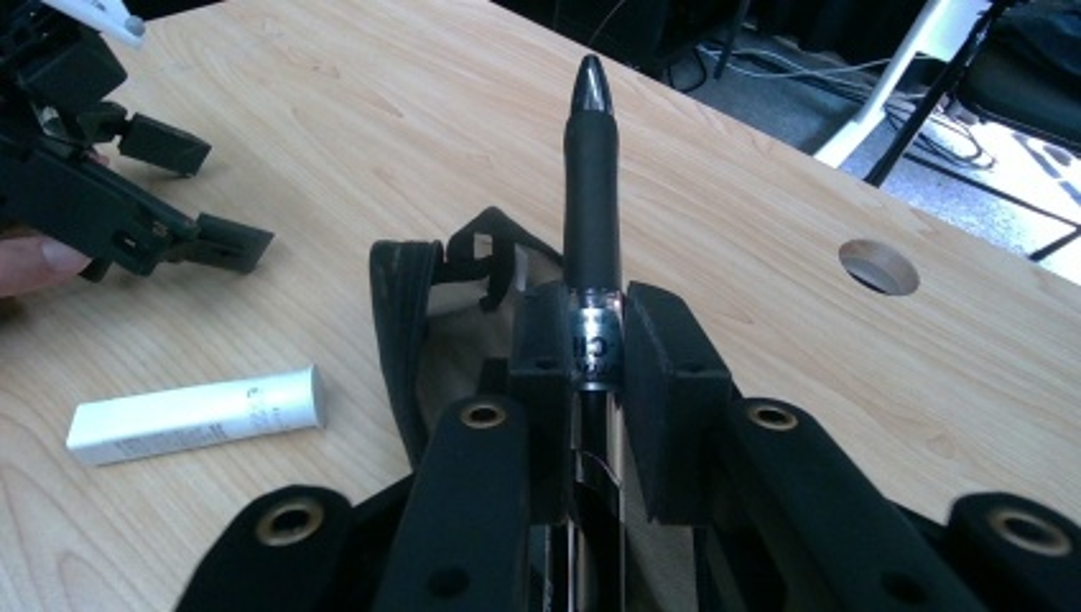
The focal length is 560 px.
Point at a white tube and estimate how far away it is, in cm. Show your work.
Pixel: (195, 416)
Edge pixels: (189, 388), (198, 446)
Apparent span = √((198 − 189)² + (446 − 388)²) = 59 px
Actual span ≈ 2.3 cm
Distance from the camera = focal length × actual span / apparent span = 560 × 2.3 / 59 = 21.8 cm
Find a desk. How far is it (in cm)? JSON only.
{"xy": [383, 116], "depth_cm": 39.5}
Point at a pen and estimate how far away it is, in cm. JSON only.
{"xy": [592, 256], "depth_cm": 11.9}
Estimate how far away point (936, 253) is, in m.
0.36
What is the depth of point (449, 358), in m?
0.27
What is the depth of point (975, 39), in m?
1.03
